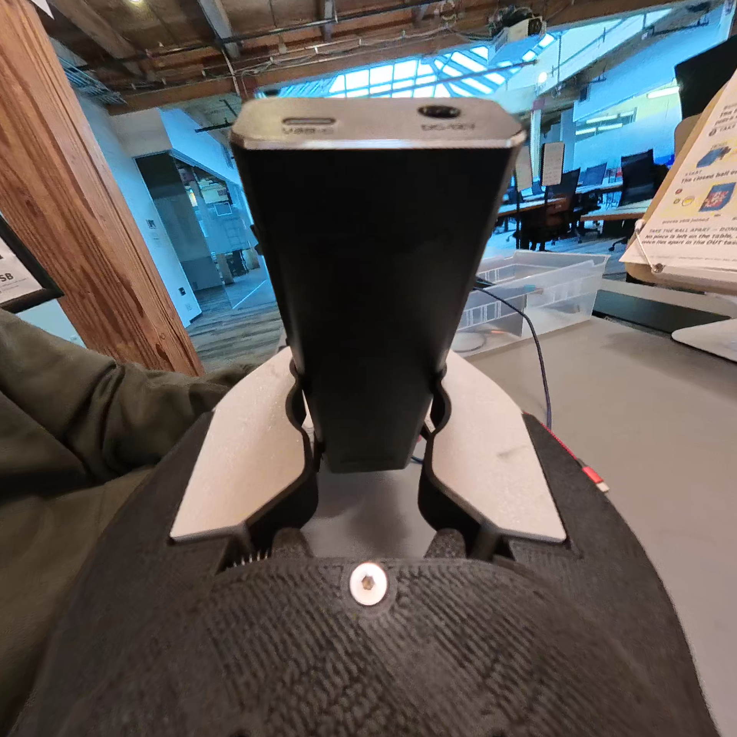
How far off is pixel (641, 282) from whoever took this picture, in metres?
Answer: Roughly 2.135 metres
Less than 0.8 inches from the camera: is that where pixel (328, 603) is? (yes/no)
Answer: No
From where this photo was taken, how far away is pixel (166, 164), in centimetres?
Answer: Roughly 472.7 centimetres
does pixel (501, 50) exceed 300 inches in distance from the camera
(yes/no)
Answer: No
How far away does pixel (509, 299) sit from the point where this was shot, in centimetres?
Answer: Roughly 45.1 centimetres
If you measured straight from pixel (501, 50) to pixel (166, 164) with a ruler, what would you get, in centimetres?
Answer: Roughly 502.6 centimetres
